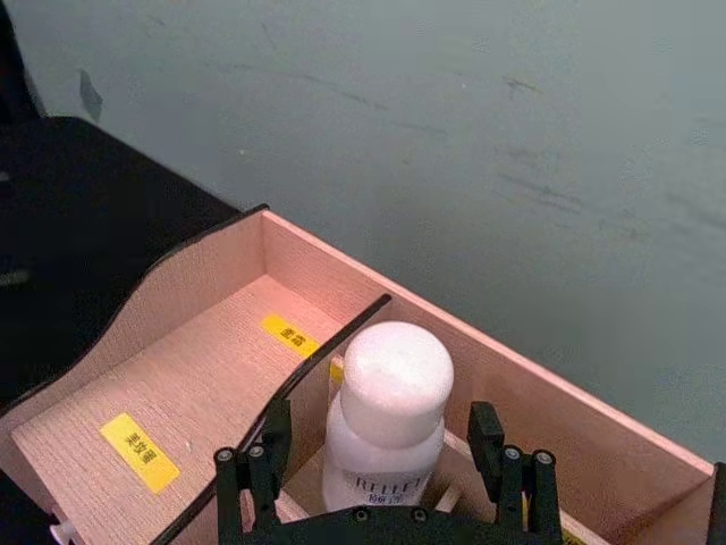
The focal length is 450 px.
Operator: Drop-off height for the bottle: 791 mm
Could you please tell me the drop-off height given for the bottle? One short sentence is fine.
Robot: The drop-off height given for the bottle is 791 mm.
Operator: Based on this photo, what's the distance between the bottle at x=389, y=414 and the surface at x=155, y=199? Measure in millimetres.
Robot: 502 millimeters
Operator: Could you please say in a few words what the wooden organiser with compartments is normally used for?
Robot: Storing and sorting small items
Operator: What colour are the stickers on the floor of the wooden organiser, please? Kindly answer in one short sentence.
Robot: The stickers are yellow.
Operator: Which of these two is further from the camera: the bottle at x=389, y=414, the surface at x=624, y=291?
Robot: the surface at x=624, y=291
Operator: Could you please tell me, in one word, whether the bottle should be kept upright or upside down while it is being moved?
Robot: Upright
